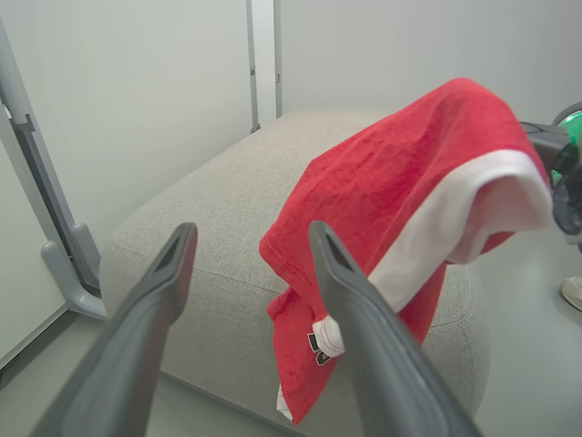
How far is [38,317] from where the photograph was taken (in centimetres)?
59.7

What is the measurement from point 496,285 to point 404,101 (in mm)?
763

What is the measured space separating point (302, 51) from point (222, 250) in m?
1.21

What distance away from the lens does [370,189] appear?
0.18m

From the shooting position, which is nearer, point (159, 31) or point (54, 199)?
point (54, 199)

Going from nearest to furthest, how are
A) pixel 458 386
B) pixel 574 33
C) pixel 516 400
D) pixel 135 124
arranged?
pixel 458 386 → pixel 516 400 → pixel 135 124 → pixel 574 33

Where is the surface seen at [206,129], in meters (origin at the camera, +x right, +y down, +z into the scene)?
(-0.325, -0.345, 1.112)

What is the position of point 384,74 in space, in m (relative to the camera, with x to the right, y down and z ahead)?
(0.374, -0.577, 1.200)

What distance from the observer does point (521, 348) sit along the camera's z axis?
658 millimetres

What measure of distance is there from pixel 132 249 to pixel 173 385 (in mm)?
337

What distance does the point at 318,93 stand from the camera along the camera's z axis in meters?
1.36

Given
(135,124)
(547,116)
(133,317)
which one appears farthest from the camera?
(547,116)

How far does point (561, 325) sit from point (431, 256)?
2.722ft

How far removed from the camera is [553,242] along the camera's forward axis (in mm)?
981

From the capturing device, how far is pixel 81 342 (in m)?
0.66

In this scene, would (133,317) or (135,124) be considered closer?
(133,317)

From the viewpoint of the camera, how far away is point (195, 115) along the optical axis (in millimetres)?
1027

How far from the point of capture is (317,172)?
8.62 inches

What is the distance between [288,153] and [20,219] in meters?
0.57

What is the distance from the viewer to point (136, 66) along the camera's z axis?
73.9 centimetres

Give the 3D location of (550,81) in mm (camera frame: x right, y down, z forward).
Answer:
(845, -445, 992)

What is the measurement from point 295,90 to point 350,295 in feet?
4.84

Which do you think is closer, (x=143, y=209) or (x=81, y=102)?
(x=143, y=209)
